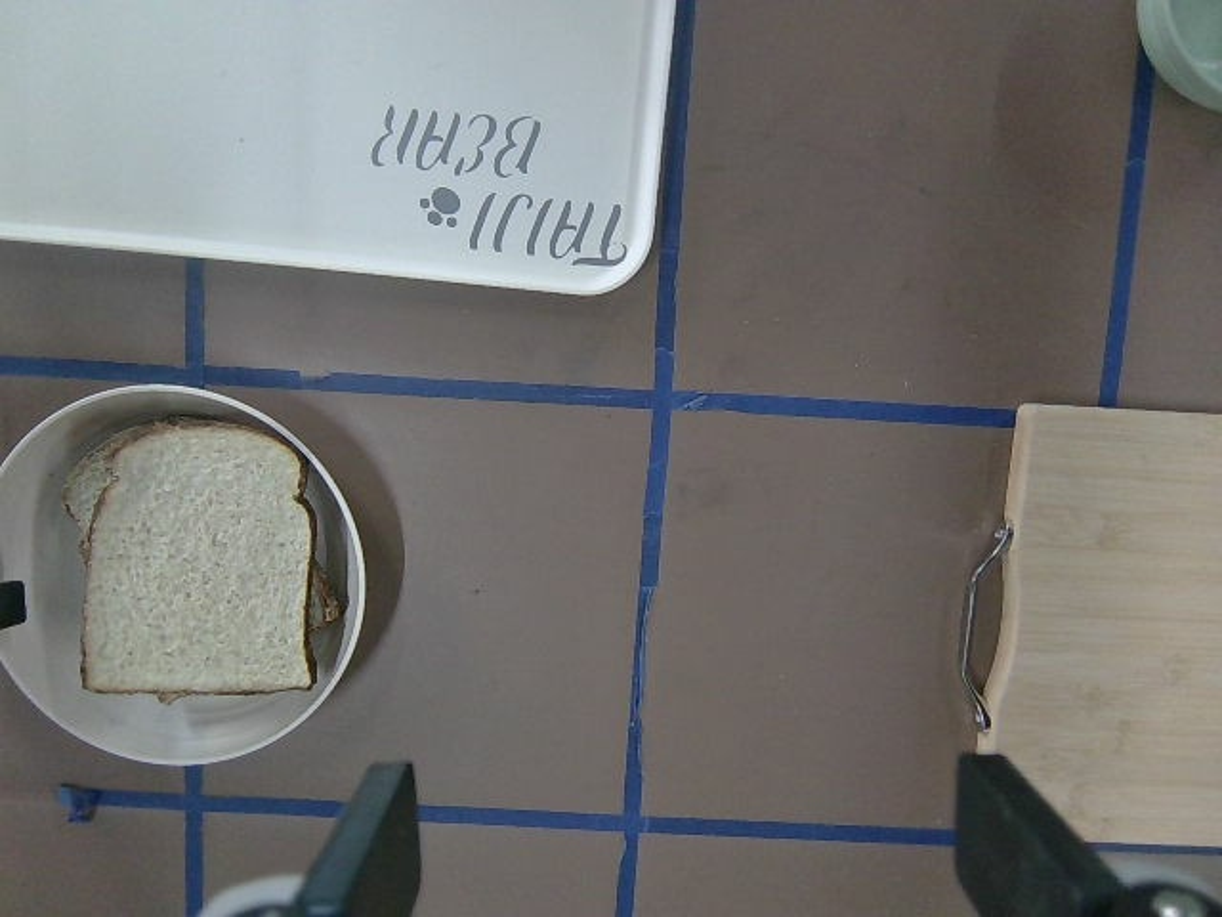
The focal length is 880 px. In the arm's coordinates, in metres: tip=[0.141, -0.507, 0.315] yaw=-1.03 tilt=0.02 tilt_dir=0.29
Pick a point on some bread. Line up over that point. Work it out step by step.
Bread: at (197, 545)
Going straight down, the gripper lands at: (636, 526)
Error right in the image ≈ -0.217 m
Error up in the image ≈ 0.001 m
Image right, in the arm's axes = (cos(yaw), sin(yaw)) = (cos(-1.03), sin(-1.03)) = (0.515, -0.857)
Image up, in the arm's axes = (-sin(yaw), cos(yaw)) = (0.857, 0.515)
Move = error right × image right + error up × image up = -0.217 × (0.515, -0.857) + 0.001 × (0.857, 0.515) = (-0.111, 0.186) m
Target = tip + move = (0.141, -0.507) + (-0.111, 0.186) = (0.030, -0.321) m
Length of the move = √((-0.111)² + 0.186²) = 0.217 m
Lined up before moving (within 0.02 m)? 0.217 ≥ 0.02, so no
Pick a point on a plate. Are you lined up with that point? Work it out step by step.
Plate: at (193, 730)
Going straight down, the gripper lands at: (636, 526)
Error right in the image ≈ -0.242 m
Error up in the image ≈ -0.106 m
Image right, in the arm's axes = (cos(yaw), sin(yaw)) = (cos(-1.03), sin(-1.03)) = (0.515, -0.857)
Image up, in the arm's axes = (-sin(yaw), cos(yaw)) = (0.857, 0.515)
Move = error right × image right + error up × image up = -0.242 × (0.515, -0.857) + (-0.106) × (0.857, 0.515) = (-0.215, 0.153) m
Target = tip + move = (0.141, -0.507) + (-0.215, 0.153) = (-0.074, -0.354) m
Length of the move = √((-0.215)² + 0.153²) = 0.264 m
Lined up (within 0.02 m)? 0.264 ≥ 0.02, so no
